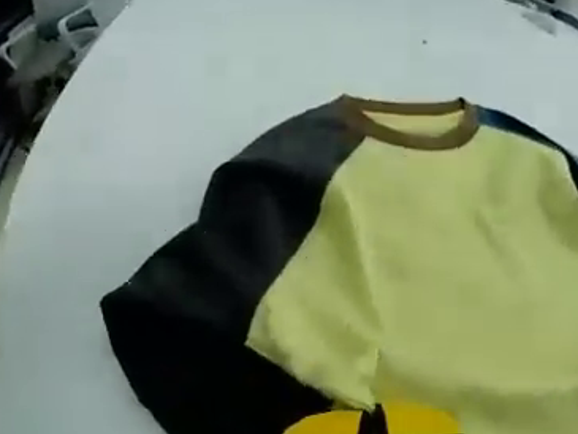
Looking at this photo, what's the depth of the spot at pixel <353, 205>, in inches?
8 inches.
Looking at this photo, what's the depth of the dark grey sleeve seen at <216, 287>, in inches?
6 inches.
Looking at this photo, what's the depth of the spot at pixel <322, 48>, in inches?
14 inches.
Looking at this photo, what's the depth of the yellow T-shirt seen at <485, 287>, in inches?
6 inches.
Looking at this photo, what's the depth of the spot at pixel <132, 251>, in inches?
8 inches.
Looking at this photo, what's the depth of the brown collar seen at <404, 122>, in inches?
10 inches.
